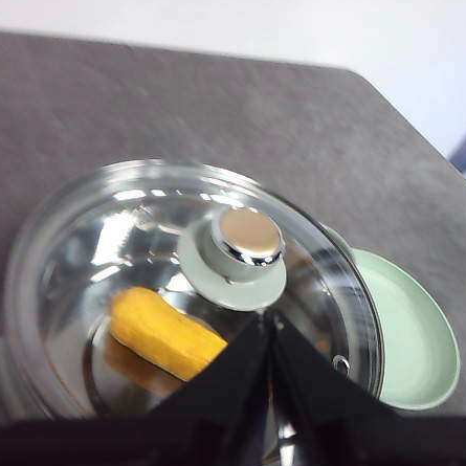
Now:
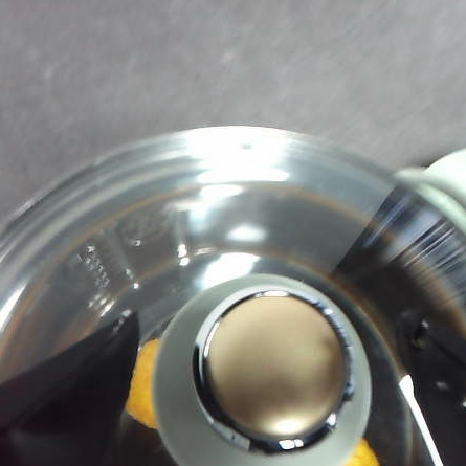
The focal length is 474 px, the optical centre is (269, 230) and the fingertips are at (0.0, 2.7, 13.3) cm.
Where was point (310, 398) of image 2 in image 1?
[263, 244]
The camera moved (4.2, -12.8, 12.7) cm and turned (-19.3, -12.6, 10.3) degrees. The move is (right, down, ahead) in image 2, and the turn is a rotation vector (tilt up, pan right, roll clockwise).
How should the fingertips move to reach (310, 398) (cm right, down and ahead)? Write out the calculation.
Same point in image 1: (263, 244)
Lens distortion: small
Without the rotation = (263, 244) rotated by (19.3, 12.6, -10.3) degrees = (359, 69)
Parallax in y = 69 - 398 = -329 px
Pixels from centre = 69 - 230 = -161 px
Depth = (focal length * move down - pixels from centre * move ahead) / parallax = (474 * (-12.8) - (-161) * 12.7) / (-329) = (-6067.2 - (-2044.7)) / (-329) = -4022.5 / (-329) = 12.2 cm
Right of the camera = (x - centre x) * depth / focal length = (310 - 269) * 12.2 / 474 = 1.1 cm
Down from the camera = (y - centre y) * depth / focal length = (398 - 230) * 12.2 / 474 = 4.3 cm
From the fingertips = (right, down, depth) - fingertips = (1.1, 4.3, 12.2) - (0.0, 2.7, 13.3) = (1.1, 1.6, -1.1) cm
Would closing now pinch that exact spot? maybe
